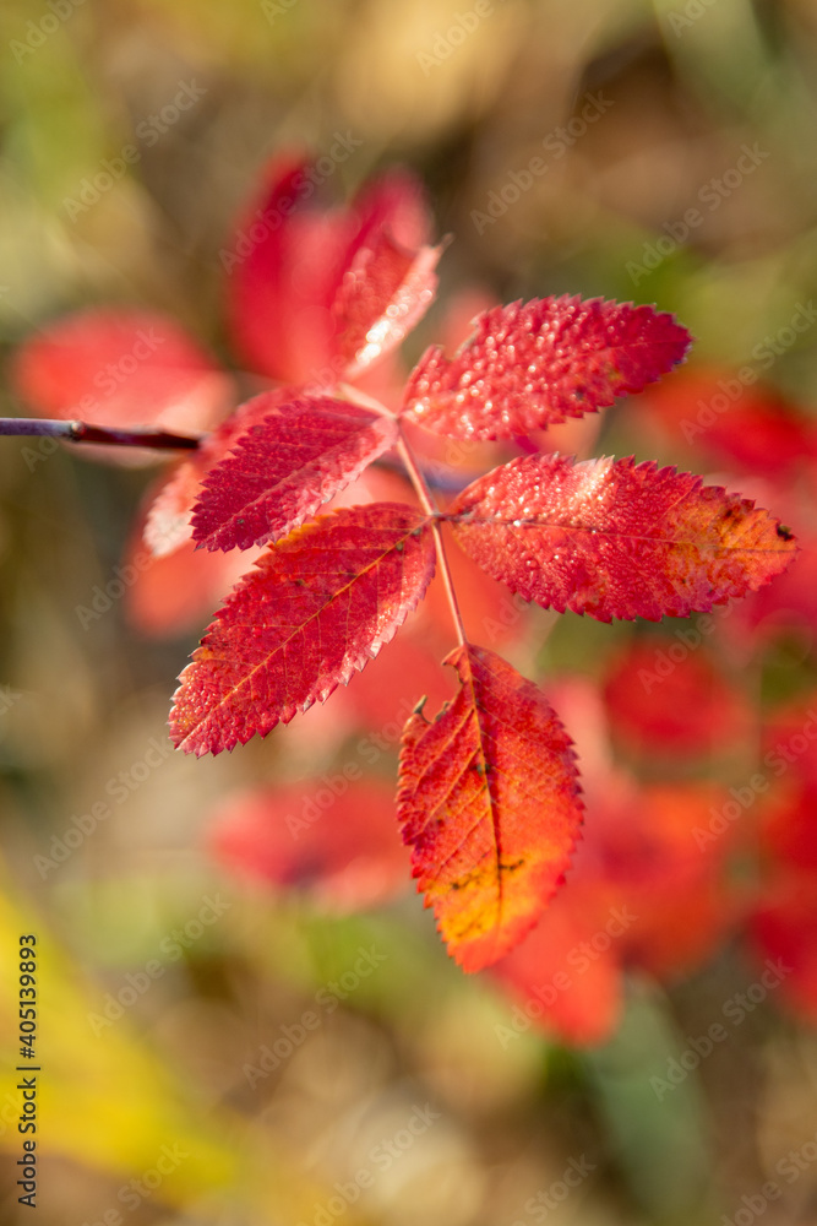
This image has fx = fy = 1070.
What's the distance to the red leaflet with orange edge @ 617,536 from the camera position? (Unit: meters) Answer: 0.087 meters, roughly.
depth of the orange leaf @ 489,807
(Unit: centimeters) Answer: About 9.3 centimeters from the camera.
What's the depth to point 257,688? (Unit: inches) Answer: Estimated at 3.4 inches.
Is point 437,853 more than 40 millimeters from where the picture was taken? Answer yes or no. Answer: Yes
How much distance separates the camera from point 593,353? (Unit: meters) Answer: Roughly 0.092 meters.
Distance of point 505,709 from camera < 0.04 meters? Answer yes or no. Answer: No
